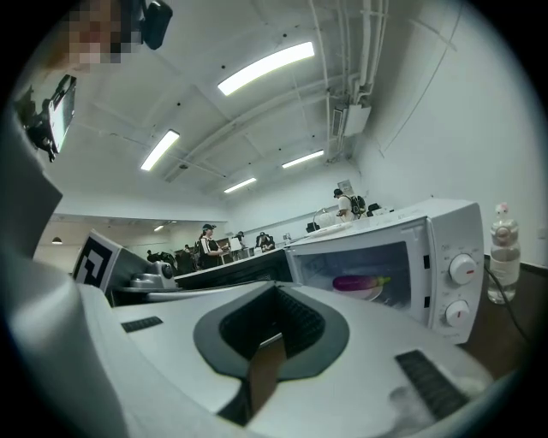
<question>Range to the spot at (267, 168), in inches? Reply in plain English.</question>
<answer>The depth of the spot at (267, 168) is 173.4in.</answer>
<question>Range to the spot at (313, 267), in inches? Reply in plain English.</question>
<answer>The depth of the spot at (313, 267) is 17.7in.</answer>
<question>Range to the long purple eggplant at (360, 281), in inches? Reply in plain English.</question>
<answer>The depth of the long purple eggplant at (360, 281) is 12.2in.</answer>
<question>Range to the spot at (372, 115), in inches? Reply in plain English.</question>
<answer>The depth of the spot at (372, 115) is 78.9in.</answer>
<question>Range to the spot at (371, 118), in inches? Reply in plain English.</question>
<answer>The depth of the spot at (371, 118) is 82.5in.</answer>
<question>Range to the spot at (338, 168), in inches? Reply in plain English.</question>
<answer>The depth of the spot at (338, 168) is 168.2in.</answer>
